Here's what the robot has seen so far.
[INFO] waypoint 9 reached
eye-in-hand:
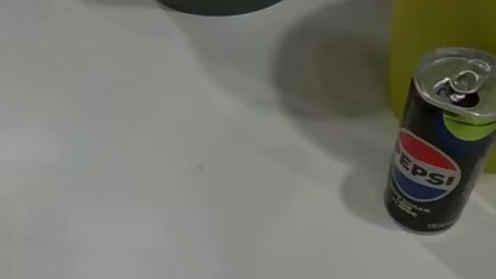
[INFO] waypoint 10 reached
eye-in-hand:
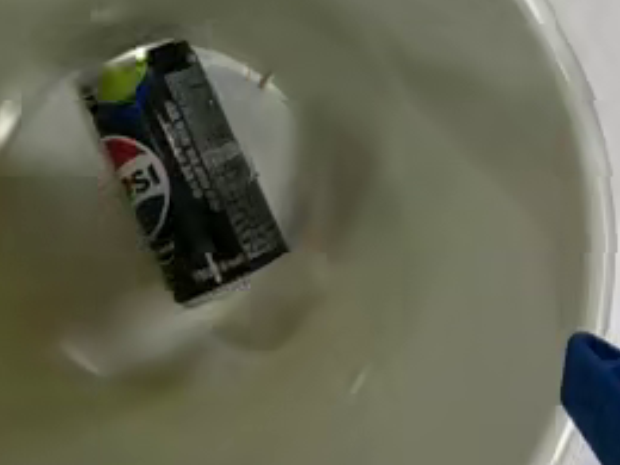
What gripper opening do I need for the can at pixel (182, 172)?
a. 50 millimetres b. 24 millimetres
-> a
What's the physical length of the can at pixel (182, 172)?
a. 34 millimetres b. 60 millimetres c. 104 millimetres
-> c
